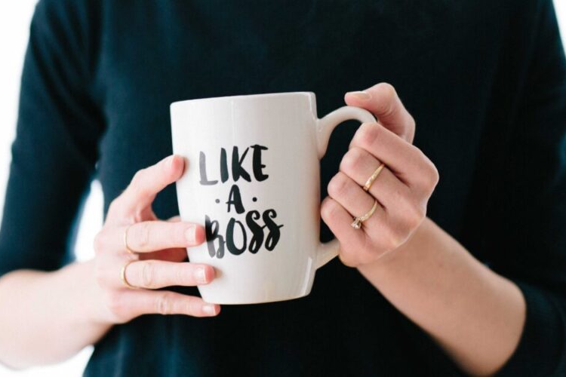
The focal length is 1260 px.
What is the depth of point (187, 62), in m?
1.000
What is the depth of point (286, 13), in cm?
99.3
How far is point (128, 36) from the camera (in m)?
1.022
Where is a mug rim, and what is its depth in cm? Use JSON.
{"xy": [244, 97], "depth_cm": 78.8}
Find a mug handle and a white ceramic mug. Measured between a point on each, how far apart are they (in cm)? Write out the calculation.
Mug handle: at (321, 148), depth ~ 82.1 cm
White ceramic mug: at (255, 190), depth ~ 79.9 cm
Offset across the image ~ 5.3 cm
Depth offset = 82.1 - 79.9 = 2.2 cm
Total distance = sqrt(offset across the image**2 + depth offset**2) = sqrt(5.3**2 + 2.2**2) = 5.7 cm
